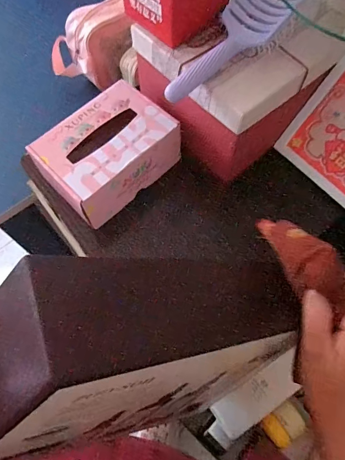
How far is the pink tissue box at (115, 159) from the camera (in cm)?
53.1
